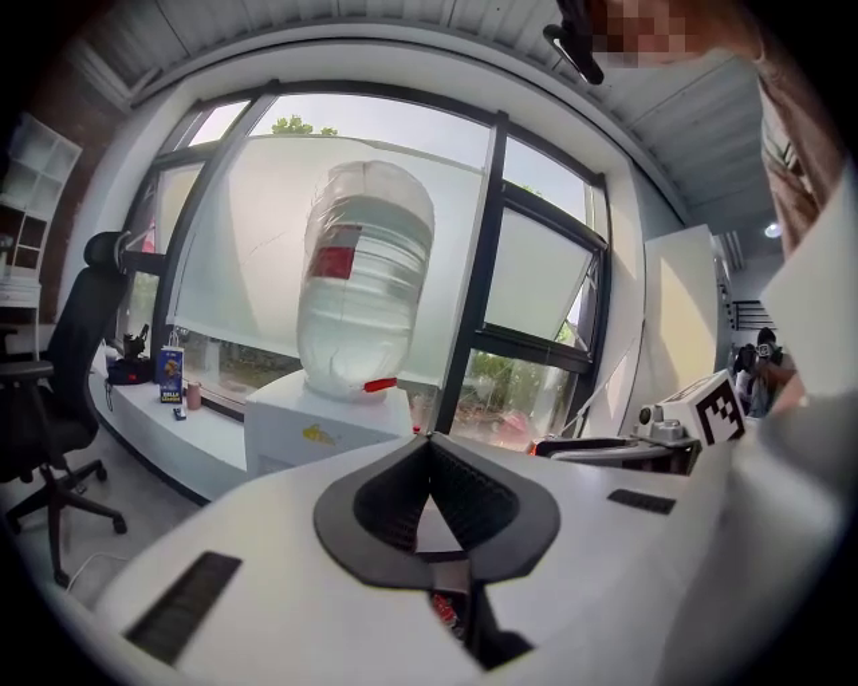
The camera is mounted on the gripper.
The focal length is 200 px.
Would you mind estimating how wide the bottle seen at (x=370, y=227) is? I'd put it at 22.6cm.
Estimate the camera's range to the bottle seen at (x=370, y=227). It's about 31.3cm away.
